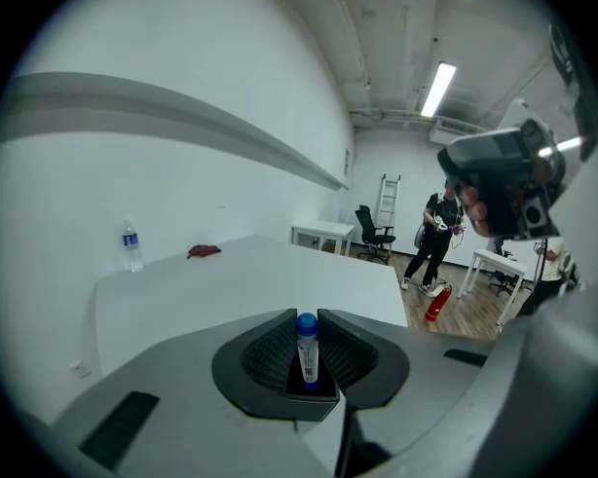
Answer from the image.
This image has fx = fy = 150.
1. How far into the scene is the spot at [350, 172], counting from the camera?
111.3 inches
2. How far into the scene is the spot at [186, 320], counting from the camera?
10.9 inches
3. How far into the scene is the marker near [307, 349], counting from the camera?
3.9 inches
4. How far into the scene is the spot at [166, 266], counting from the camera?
18.3 inches
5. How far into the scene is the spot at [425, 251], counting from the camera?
62.0 inches
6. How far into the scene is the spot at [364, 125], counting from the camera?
99.3 inches
